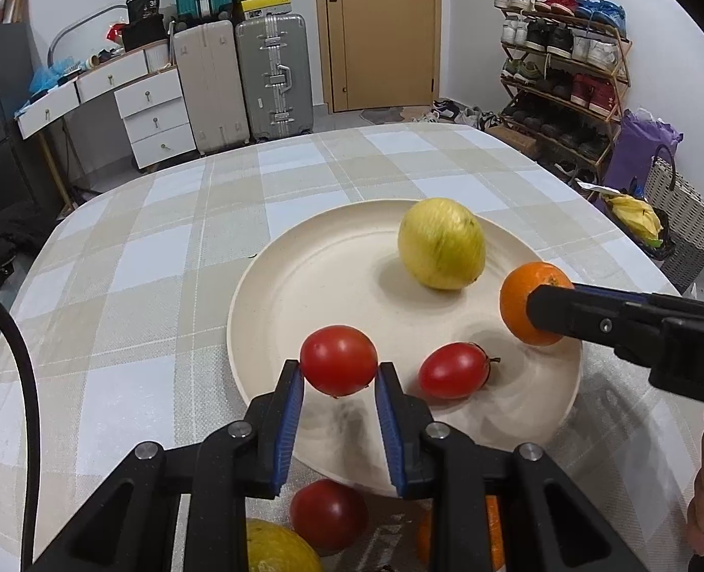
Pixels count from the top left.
In this picture, how far from the camera is the darker tomato located at 329,513 (millimeters)?
Answer:
~105 millimeters
Depth estimate for the red tomato located at 340,360, please. (Unit: millimeters)
Answer:
~112 millimeters
If I'm looking through this camera, how far away is the cream plate located at 296,286 (millimeters)?
Answer:
~227 millimeters
Tell me the distance from the viewpoint to the orange located at 525,296. (Unit: millimeters)
Answer:
~133 millimeters
Say the depth of the checked tabletop located at 143,255. (Unit: millimeters)
Answer:
~275 millimeters
What's the distance to the shoe rack located at 566,72 from the camera position (millimeters)?
Answer:
~1087 millimeters
Along the viewing direction, how far away is the yellow-green lemon located at 441,243 (millimeters)?
Answer:
~187 millimeters
